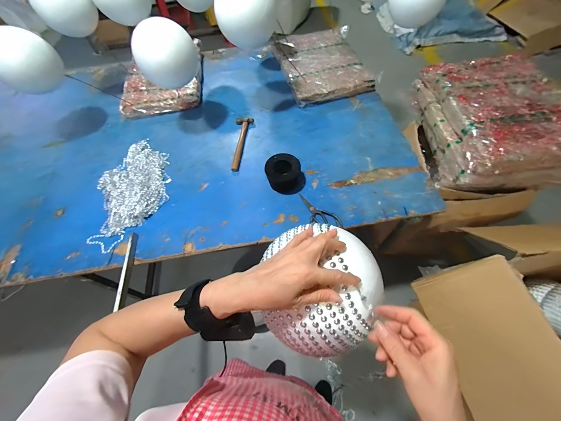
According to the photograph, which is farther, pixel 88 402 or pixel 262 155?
pixel 262 155

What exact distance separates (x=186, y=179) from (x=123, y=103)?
1.908 ft

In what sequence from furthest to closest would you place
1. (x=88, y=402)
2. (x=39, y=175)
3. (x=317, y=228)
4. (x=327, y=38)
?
(x=327, y=38)
(x=39, y=175)
(x=317, y=228)
(x=88, y=402)

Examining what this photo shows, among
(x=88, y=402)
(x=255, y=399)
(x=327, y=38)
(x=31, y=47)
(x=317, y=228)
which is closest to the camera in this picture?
(x=88, y=402)

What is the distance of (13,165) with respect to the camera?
106.2 cm

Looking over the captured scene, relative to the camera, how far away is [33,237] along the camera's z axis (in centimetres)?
86.2

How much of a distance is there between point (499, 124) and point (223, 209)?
36.66 inches

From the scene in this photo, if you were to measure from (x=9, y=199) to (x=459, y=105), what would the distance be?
1.735 m

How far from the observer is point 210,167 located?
0.921 metres

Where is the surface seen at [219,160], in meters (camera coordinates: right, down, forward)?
(-0.235, -0.192, 0.926)

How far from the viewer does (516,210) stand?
0.859 metres

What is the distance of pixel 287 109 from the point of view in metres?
1.078

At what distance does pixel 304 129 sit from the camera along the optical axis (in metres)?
0.992

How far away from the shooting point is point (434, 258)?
4.420 feet

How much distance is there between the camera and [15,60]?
85.4 cm

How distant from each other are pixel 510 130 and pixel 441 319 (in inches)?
24.37

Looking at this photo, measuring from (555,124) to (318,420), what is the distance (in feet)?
3.425

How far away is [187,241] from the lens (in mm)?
753

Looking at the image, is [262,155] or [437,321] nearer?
[437,321]

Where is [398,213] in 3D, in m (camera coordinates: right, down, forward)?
(0.373, 0.011, 0.758)

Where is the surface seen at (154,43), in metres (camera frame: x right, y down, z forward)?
(-0.406, -0.538, 0.774)

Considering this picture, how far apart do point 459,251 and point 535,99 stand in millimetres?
827

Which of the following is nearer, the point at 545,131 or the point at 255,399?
the point at 255,399
